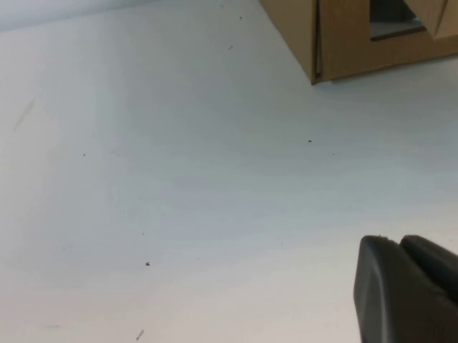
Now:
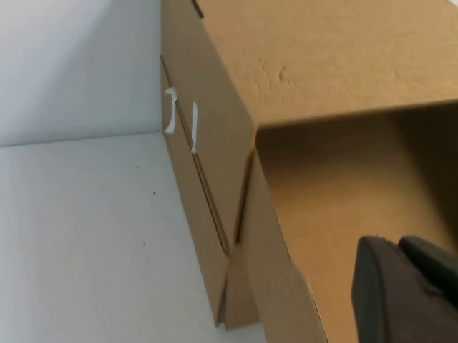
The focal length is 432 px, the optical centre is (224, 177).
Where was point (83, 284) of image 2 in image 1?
[175, 69]
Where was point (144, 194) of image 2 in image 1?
[233, 15]
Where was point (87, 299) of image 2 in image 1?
[180, 76]
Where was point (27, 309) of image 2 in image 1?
[122, 86]
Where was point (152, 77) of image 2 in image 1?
out of view
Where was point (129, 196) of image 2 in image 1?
[218, 18]
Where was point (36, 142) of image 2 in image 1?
out of view
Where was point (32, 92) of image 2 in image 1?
out of view
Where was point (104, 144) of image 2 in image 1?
out of view
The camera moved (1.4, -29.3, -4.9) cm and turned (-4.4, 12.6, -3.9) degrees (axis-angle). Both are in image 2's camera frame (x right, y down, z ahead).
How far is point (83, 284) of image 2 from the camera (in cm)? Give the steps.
In image 1: (175, 69)
Lens distortion: small
Corrected for the turn = (175, 69) rotated by (4.4, -12.6, 3.9) degrees = (82, 20)
Shift in y = 20 - 284 = -264 px
Pixels from centre = 20 - 177 = -157 px
Depth = (focal length · move down - pixels from centre · move ahead) / shift = (432 · (-29.3) - (-157) · (-4.9)) / (-264) = (-12657.6 - 769.3) / (-264) = -13426.9 / (-264) = 50.9 cm
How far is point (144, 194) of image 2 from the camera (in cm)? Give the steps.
In image 1: (233, 15)
Lens distortion: small
Corrected for the turn = (233, 15) rotated by (4.4, -12.6, 3.9) degrees = (148, -30)
Shift in y = -30 - 194 = -224 px
Pixels from centre = -30 - 177 = -207 px
Depth = (focal length · move down - pixels from centre · move ahead) / shift = (432 · (-29.3) - (-207) · (-4.9)) / (-224) = (-12657.6 - 1014.3) / (-224) = -13671.9 / (-224) = 61.0 cm
